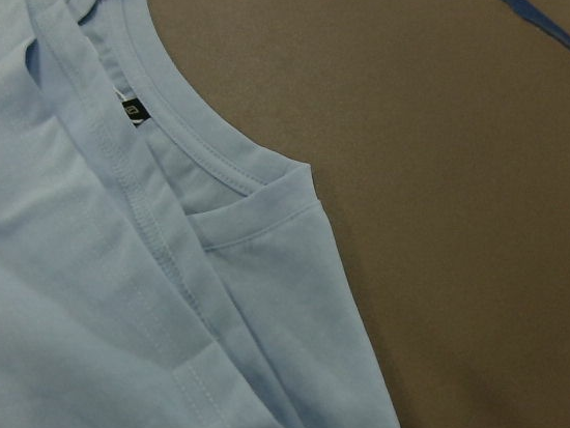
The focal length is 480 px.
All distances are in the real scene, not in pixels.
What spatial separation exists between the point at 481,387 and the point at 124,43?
23.7 cm

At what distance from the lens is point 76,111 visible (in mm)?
243

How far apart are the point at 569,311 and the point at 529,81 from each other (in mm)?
107

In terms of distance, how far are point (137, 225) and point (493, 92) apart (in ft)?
0.57

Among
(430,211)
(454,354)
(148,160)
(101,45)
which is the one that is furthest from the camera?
(101,45)

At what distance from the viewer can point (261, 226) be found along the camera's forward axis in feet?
0.67

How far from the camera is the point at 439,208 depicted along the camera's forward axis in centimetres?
20.2

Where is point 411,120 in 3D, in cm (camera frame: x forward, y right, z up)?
(22.1, 5.8, 4.3)

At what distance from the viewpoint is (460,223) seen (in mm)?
198

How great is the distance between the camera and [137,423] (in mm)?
180

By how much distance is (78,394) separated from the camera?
187mm

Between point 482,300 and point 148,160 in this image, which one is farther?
point 148,160

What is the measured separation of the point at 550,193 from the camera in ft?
0.65

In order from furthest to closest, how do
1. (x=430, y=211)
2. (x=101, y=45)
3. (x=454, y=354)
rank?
(x=101, y=45) → (x=430, y=211) → (x=454, y=354)

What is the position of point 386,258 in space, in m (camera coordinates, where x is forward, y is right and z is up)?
(0.196, 0.041, -0.018)

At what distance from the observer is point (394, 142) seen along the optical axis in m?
0.22

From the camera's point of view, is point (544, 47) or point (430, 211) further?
point (544, 47)

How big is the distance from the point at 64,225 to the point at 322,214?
0.383 ft

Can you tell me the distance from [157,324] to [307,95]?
12.6 cm

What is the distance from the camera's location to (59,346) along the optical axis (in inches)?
7.68

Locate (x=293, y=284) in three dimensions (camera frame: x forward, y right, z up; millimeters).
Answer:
(194, 4, -29)

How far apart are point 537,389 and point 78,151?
0.22 meters

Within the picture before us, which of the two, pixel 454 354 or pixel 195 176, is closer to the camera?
pixel 454 354
